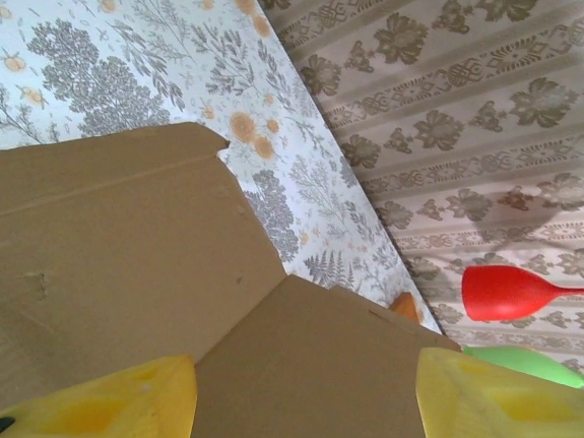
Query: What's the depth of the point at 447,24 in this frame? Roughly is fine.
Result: approximately 482 mm
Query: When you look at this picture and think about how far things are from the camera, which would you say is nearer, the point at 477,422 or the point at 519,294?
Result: the point at 477,422
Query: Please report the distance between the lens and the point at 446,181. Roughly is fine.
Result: approximately 630 mm
